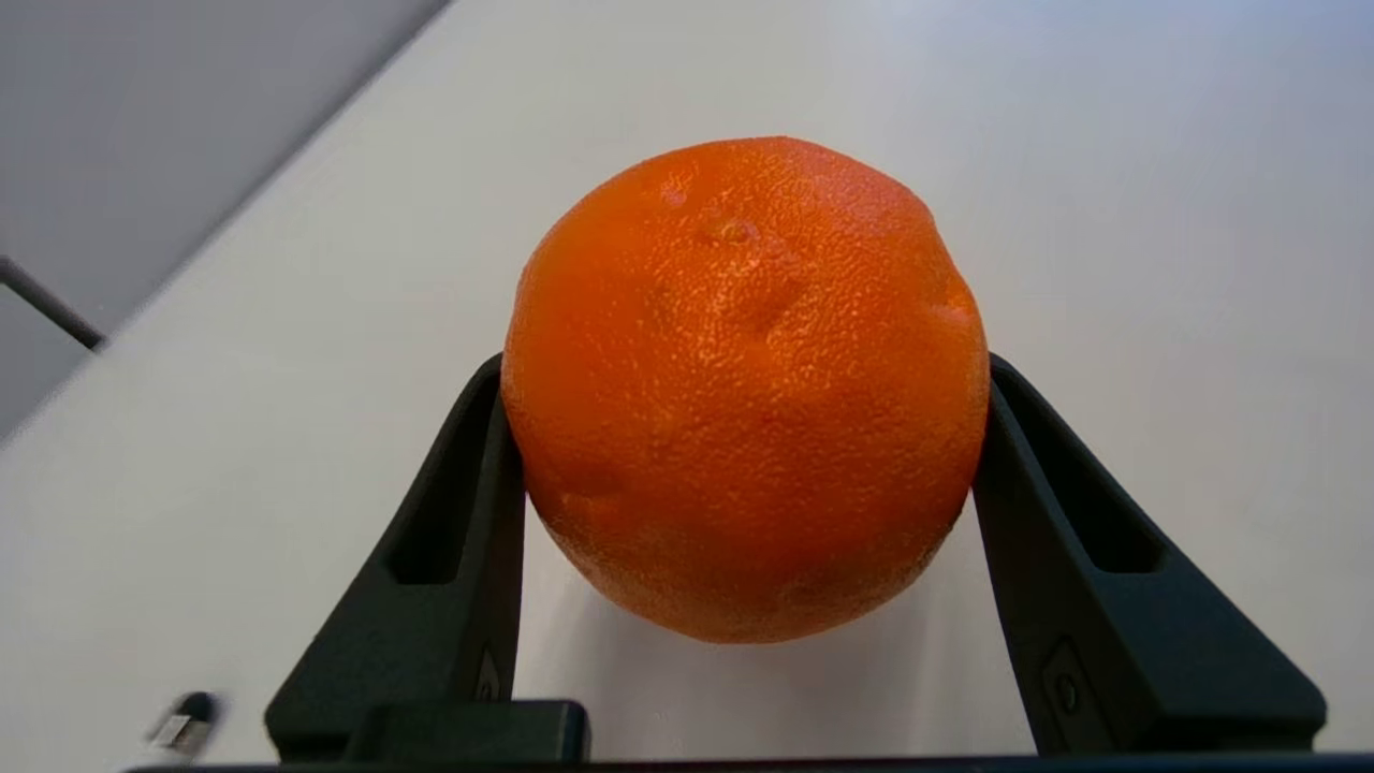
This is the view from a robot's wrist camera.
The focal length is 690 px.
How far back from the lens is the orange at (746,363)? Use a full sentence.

The z-distance from the camera to the orange at (746,363) is 0.077 meters.

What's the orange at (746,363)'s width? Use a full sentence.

The width of the orange at (746,363) is 0.064 meters.

